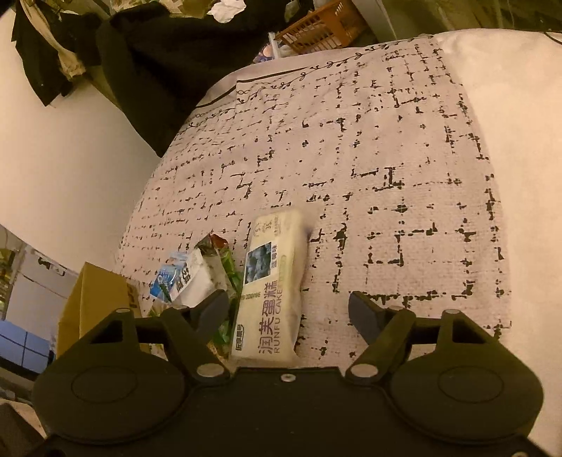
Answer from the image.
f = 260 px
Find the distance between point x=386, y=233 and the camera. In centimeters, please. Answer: 16.6 cm.
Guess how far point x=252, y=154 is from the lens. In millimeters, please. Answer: Around 316 mm.
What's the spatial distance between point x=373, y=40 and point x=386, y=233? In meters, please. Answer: Around 0.474 m, point to point.
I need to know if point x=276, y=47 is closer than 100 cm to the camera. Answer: Yes.
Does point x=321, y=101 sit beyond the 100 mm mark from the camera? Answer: Yes.
